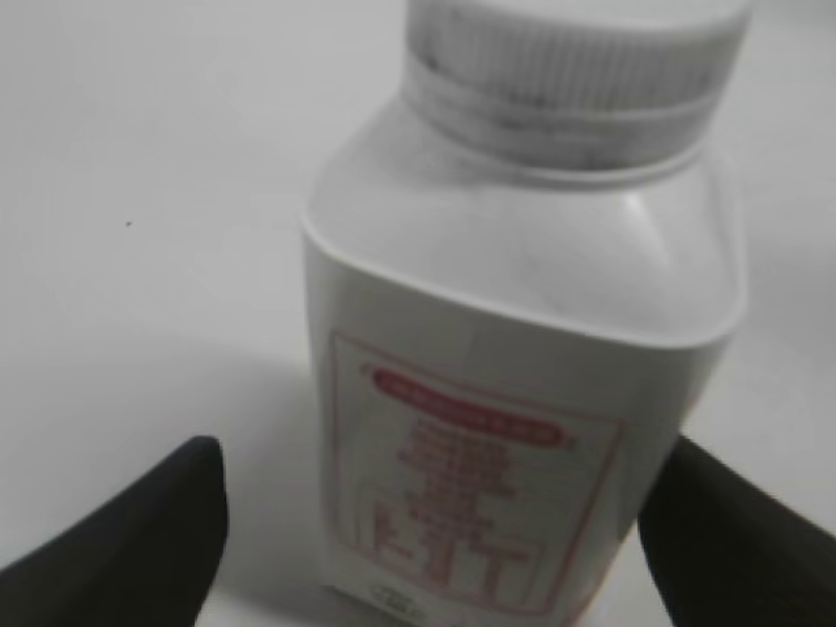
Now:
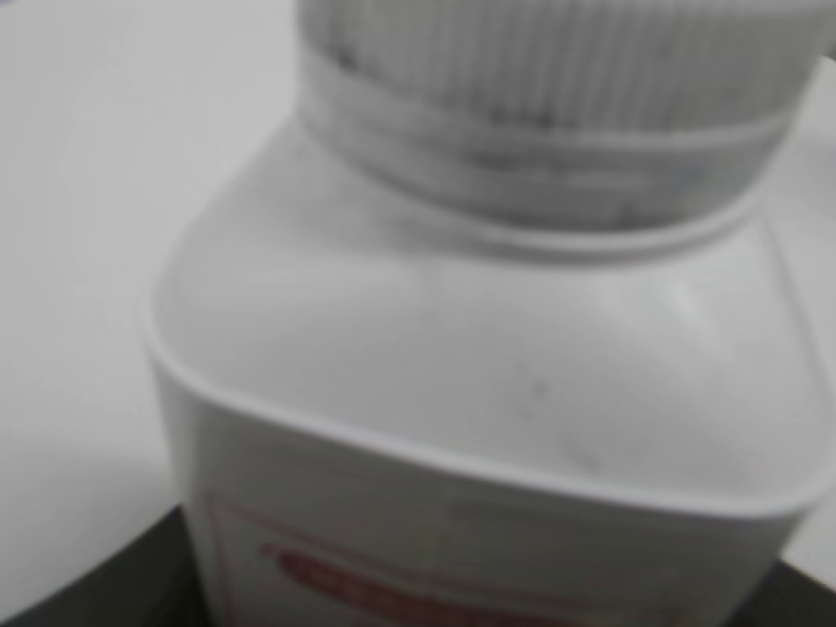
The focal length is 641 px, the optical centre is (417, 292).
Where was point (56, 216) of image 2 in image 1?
out of view
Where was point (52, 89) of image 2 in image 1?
out of view
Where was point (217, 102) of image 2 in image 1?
out of view
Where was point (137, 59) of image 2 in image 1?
out of view
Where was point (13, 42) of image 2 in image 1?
out of view
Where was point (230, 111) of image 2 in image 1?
out of view
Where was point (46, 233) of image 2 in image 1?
out of view
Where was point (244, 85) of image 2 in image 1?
out of view
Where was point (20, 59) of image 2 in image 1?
out of view
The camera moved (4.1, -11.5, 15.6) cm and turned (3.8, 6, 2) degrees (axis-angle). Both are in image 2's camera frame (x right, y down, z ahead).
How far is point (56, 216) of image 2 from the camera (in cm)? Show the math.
Same point in image 1: out of view, so can't triangulate
Depth by eye ≈ 19.6 cm
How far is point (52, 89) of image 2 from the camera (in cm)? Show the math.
Same point in image 1: out of view, so can't triangulate
Depth by eye ≈ 25.2 cm
